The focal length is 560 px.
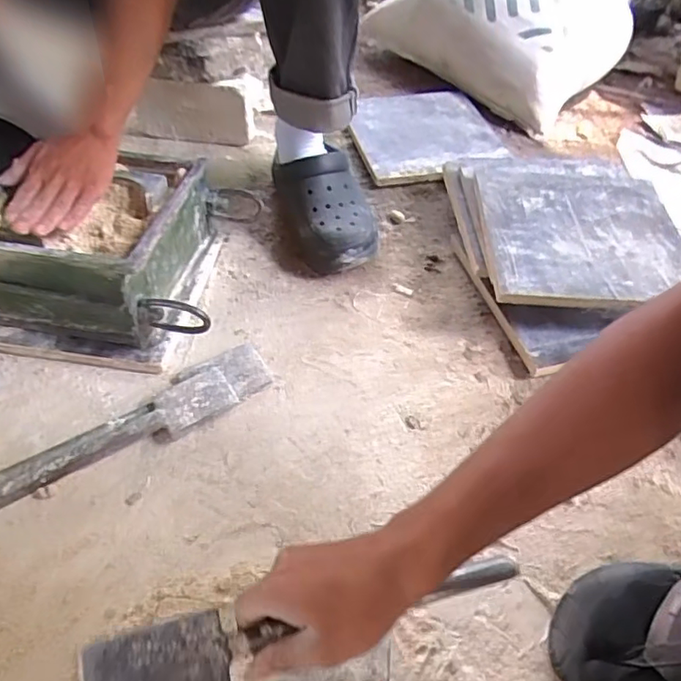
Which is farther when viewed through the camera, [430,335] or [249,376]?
[430,335]

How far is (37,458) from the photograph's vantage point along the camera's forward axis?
0.560m

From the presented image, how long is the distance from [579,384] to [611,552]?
0.299 m

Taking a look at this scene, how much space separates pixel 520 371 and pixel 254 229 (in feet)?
1.354

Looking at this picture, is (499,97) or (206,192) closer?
(206,192)

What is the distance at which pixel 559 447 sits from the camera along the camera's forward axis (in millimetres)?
343

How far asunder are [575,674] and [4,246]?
655mm

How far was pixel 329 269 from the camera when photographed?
2.459 feet

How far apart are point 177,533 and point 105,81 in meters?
0.774

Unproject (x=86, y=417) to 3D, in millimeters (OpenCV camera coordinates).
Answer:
(-273, 83, 599)

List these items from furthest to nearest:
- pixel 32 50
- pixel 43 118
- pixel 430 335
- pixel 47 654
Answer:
pixel 43 118, pixel 32 50, pixel 430 335, pixel 47 654

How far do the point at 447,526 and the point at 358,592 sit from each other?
0.067 m

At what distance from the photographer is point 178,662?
362 mm

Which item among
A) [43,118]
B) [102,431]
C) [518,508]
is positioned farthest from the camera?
[43,118]

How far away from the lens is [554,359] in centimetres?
65.9

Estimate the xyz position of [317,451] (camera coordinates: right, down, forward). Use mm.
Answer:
(-24, 119, 596)

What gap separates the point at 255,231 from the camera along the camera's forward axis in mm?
805

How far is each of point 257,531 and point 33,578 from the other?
202mm

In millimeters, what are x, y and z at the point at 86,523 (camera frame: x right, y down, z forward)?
(-244, 176, 534)

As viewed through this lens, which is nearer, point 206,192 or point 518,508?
point 518,508

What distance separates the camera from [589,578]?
510 millimetres

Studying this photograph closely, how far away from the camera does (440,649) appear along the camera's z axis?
48.2 cm

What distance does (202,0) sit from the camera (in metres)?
0.733
